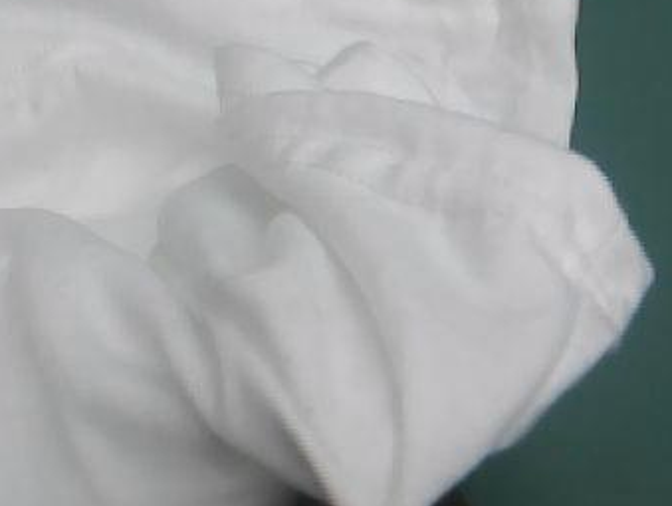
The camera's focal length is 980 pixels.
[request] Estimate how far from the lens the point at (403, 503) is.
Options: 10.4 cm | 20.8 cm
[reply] 10.4 cm
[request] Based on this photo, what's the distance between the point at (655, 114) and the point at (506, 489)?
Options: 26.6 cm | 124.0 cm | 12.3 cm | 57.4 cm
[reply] 12.3 cm
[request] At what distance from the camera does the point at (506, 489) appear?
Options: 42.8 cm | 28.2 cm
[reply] 28.2 cm
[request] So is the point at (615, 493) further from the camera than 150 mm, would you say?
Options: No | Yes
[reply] Yes
